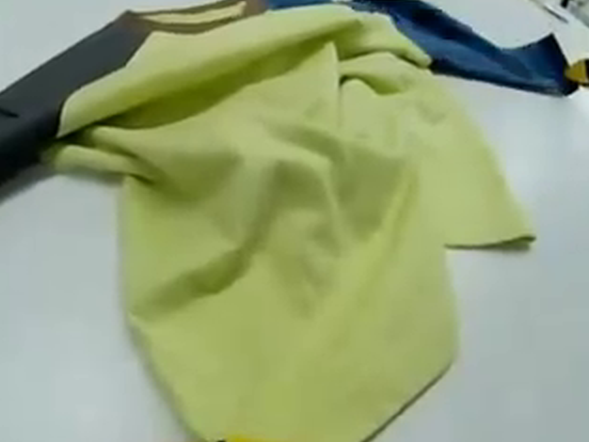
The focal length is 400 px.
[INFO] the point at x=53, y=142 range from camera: 0.176 m.
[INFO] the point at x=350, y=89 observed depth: 0.248 m.
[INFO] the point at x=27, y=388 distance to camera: 0.113 m.
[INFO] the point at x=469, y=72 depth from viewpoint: 0.351 m.
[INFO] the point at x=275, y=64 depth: 0.241 m.
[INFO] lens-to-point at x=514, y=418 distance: 0.150 m.
